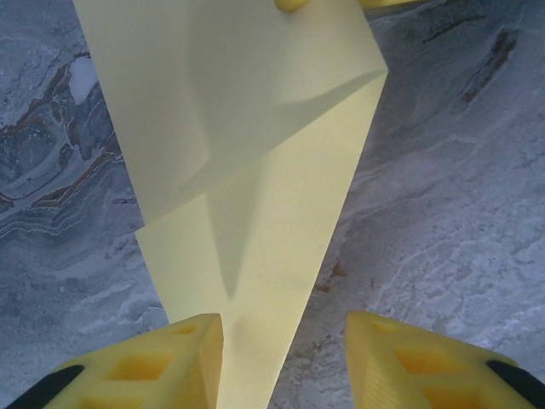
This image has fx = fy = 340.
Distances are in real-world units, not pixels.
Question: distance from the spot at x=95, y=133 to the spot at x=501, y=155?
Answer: 148 millimetres

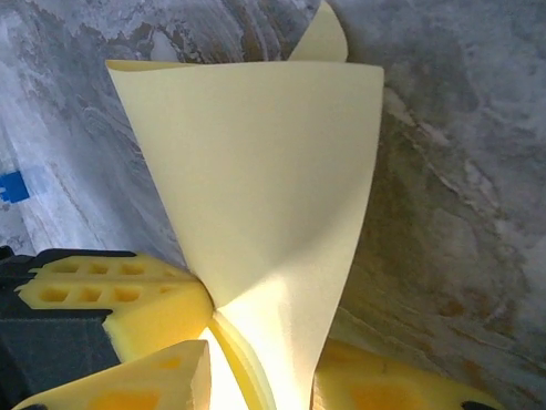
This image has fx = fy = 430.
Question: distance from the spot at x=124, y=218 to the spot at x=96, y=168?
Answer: 32 millimetres

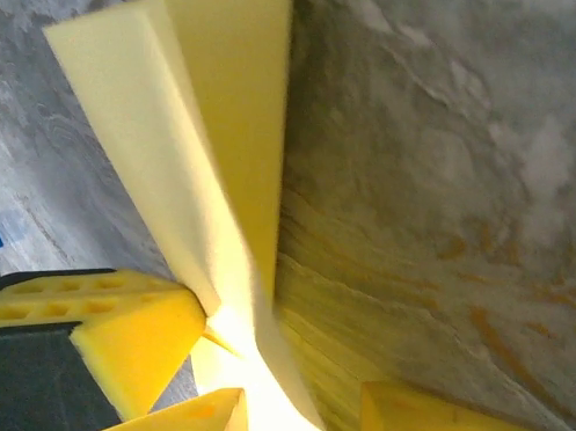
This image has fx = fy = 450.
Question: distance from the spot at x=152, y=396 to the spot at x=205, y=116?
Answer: 88 millimetres

